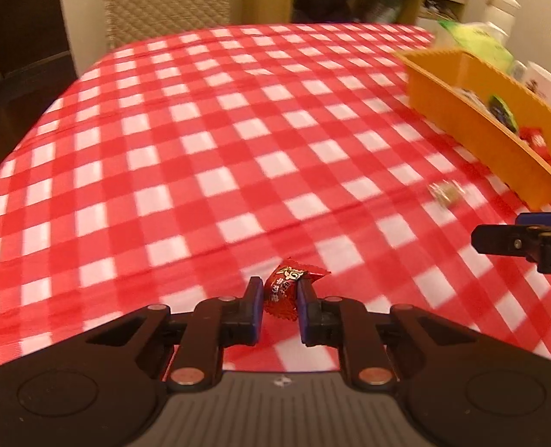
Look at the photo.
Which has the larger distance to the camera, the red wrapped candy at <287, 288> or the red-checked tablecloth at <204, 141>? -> I'd go with the red-checked tablecloth.
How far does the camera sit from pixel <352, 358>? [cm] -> About 6.8 cm.
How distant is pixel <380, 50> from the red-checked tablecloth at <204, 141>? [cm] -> I get 39.5 cm.
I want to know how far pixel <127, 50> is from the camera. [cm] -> Roughly 42.4 cm.
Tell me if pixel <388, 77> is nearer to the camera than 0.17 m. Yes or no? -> no
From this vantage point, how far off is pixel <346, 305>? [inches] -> 3.9 in or so.
